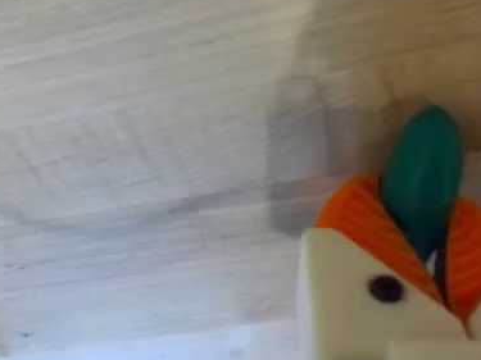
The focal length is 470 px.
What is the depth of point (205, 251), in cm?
22.2
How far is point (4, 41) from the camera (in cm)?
16.1
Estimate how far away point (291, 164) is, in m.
0.194
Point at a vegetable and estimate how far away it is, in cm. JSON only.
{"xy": [422, 172], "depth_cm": 17.7}
